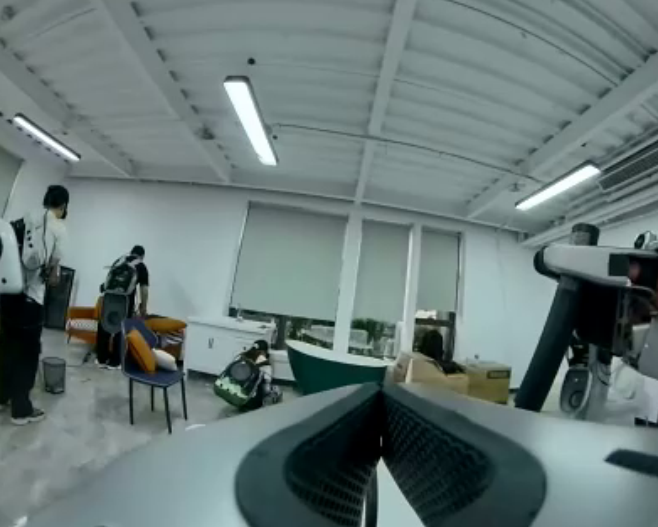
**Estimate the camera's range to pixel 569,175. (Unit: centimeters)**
Depth: 165.6 centimeters.

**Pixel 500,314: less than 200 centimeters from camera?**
No

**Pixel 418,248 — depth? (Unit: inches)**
About 143.5 inches from the camera.

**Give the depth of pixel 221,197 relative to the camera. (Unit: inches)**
148.7 inches or so.

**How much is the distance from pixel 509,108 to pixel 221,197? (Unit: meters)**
About 3.815 meters apart.

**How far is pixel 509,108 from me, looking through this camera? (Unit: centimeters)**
Pixel 509,108 sits about 155.7 centimeters away.

